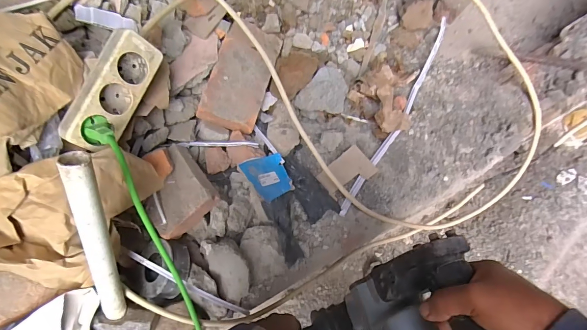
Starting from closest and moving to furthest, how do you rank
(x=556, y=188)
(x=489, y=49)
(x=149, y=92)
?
1. (x=149, y=92)
2. (x=489, y=49)
3. (x=556, y=188)

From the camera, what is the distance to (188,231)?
0.510 meters

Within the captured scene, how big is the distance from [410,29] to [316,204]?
45.4 centimetres

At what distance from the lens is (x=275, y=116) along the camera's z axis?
60.6 centimetres

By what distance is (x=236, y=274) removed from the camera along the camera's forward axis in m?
0.477

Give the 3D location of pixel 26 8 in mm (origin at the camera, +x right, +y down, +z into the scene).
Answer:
(-369, -215, 451)

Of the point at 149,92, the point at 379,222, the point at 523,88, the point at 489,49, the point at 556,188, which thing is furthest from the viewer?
the point at 556,188

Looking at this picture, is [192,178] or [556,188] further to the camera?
[556,188]

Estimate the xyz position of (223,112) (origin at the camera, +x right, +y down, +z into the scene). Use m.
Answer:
(-0.119, -0.088, 0.552)

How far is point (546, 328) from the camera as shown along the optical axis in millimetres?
249

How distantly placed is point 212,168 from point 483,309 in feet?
1.346

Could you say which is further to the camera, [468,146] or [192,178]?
[468,146]

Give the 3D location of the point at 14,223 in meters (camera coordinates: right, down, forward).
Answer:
(-0.309, 0.065, 0.349)

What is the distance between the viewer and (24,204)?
0.344 meters

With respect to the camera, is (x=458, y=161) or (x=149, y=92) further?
(x=458, y=161)

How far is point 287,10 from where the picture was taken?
0.620 m

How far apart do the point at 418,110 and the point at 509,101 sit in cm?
17.0

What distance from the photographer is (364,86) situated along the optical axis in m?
0.617

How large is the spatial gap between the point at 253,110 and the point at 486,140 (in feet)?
1.443

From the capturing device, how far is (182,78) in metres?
0.535

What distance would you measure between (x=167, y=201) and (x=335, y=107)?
1.152ft

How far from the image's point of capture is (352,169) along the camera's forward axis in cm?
59.9

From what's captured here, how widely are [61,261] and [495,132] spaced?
720mm
